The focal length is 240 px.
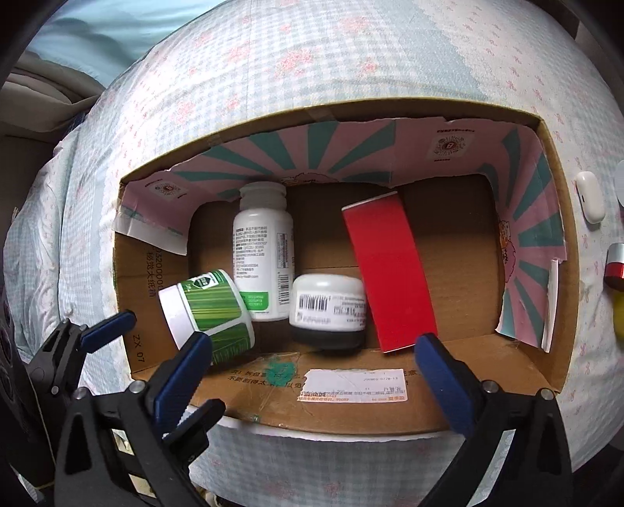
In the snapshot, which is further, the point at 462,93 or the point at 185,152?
the point at 462,93

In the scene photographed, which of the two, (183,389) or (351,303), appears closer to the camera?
(183,389)

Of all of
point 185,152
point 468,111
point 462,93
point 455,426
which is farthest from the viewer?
point 462,93

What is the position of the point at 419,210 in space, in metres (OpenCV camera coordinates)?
(0.087, -0.046, 0.176)

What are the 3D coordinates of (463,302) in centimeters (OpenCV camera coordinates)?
(12.4, 3.0, 16.6)

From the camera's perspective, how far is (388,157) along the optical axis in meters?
0.138

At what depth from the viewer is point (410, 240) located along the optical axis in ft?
0.477

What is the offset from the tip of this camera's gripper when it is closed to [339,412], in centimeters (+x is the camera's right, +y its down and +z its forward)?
(1.4, 4.3, -1.6)

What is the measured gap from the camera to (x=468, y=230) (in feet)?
0.541

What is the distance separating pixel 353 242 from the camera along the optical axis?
156 mm

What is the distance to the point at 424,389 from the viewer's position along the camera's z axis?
116 mm

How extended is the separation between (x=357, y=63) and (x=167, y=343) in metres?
0.343

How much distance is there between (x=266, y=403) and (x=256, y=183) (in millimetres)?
157

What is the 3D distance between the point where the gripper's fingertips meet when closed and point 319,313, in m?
0.023

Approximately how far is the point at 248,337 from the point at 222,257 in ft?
0.294

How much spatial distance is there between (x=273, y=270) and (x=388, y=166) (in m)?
0.111

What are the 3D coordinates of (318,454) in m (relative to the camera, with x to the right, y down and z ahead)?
(0.007, 0.202, 0.199)

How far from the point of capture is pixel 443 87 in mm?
163

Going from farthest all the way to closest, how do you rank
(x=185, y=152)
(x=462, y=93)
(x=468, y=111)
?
(x=462, y=93) > (x=185, y=152) > (x=468, y=111)

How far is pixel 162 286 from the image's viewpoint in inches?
7.54

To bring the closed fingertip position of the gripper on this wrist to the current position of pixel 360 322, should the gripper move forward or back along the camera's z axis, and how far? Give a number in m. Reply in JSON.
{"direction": "forward", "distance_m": 0.022}

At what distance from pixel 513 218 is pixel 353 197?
5.19 inches

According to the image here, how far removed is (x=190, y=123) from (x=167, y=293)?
0.233 m

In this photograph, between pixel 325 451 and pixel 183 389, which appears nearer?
pixel 183 389

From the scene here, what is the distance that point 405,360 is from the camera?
0.150 metres

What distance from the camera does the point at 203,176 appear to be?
161 millimetres

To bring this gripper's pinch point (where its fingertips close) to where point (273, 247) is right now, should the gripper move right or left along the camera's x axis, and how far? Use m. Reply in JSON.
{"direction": "left", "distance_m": 0.030}
